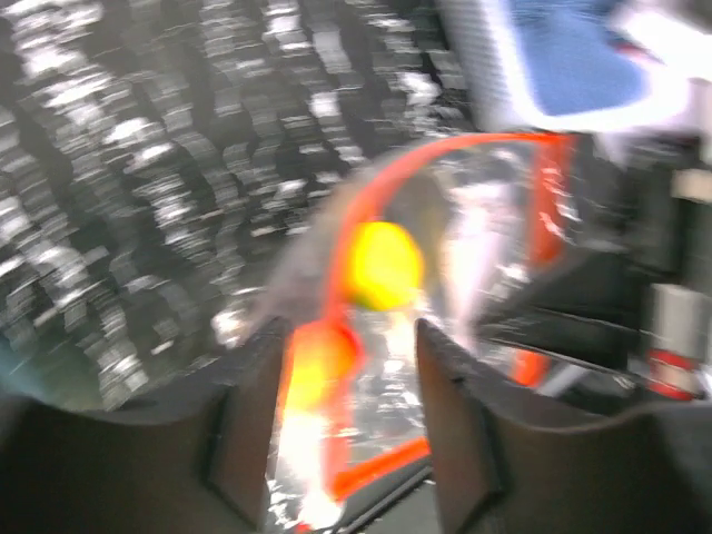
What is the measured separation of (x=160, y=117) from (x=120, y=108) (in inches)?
1.31

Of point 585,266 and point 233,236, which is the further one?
point 233,236

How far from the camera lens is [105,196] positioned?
0.37 metres

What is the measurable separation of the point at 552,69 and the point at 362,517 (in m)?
0.52

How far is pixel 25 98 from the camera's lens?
359mm

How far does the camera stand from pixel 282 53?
45.3 centimetres

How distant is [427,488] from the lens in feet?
1.45

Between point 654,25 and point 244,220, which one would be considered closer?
point 654,25

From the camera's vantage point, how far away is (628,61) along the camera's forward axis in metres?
0.50

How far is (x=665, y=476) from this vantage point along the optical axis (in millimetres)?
36

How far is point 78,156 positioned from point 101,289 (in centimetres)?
11.7

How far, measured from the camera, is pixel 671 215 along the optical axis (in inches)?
6.08

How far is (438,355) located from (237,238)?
1.076 ft

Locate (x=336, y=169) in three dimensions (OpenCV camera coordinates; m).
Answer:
(-0.022, -0.107, 0.457)

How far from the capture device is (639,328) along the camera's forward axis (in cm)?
17.7

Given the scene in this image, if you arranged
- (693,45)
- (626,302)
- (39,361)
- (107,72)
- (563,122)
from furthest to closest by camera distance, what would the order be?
(563,122), (107,72), (39,361), (626,302), (693,45)

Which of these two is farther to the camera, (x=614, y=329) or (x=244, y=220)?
(x=244, y=220)

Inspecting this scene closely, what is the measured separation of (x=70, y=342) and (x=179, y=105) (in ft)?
0.76

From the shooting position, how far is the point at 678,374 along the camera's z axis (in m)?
0.17

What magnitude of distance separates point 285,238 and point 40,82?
0.802 feet

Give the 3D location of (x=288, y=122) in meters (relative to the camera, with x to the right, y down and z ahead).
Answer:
(-0.071, -0.152, 0.445)

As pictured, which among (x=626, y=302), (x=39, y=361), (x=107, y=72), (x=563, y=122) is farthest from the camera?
(x=563, y=122)

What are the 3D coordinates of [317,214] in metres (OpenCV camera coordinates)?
(-0.041, -0.058, 0.442)
